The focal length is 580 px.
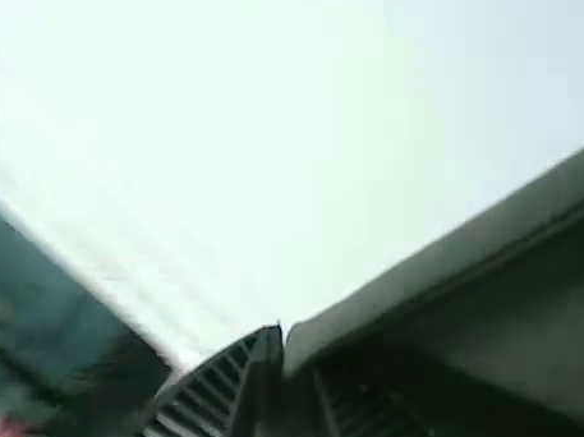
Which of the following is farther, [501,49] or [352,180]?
[352,180]

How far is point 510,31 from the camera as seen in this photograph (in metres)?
0.453

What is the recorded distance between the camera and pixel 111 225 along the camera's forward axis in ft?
2.199

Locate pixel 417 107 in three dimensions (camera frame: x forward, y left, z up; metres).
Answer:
(0.499, -0.108, 0.096)

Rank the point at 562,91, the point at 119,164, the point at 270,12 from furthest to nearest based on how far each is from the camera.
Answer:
1. the point at 119,164
2. the point at 270,12
3. the point at 562,91

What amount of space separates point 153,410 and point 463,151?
17.57 inches

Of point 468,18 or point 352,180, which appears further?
point 352,180

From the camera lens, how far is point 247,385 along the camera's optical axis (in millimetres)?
111

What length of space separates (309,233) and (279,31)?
0.636ft

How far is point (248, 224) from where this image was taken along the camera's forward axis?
1.991 ft

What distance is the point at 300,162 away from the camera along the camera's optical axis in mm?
558

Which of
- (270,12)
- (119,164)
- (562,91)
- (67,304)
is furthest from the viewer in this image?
(67,304)

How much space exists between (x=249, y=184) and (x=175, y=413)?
493mm

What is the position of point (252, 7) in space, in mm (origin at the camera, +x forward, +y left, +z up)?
(514, 34, 184)

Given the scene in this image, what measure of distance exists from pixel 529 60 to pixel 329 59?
0.542 feet

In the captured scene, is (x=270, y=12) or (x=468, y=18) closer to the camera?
(x=468, y=18)

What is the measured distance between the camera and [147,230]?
0.656 meters

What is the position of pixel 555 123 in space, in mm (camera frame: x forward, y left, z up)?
(466, -214, 78)

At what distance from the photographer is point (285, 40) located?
516 millimetres

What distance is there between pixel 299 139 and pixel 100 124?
21.9cm

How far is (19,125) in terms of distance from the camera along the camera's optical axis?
2.141 ft

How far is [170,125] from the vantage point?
0.590 meters
